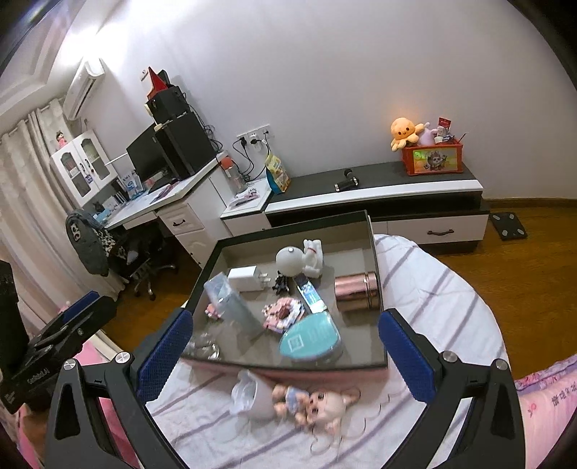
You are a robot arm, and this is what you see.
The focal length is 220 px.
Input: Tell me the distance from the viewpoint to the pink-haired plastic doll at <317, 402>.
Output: 18.0 centimetres.
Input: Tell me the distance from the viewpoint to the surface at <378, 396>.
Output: 18.2 centimetres.
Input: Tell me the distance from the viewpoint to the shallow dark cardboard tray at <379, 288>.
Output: 23.1 centimetres.
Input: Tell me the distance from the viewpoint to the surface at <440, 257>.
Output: 101.9 centimetres.
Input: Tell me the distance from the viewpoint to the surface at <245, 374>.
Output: 21.4 centimetres.
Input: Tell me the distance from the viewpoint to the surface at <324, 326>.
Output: 23.1 centimetres.
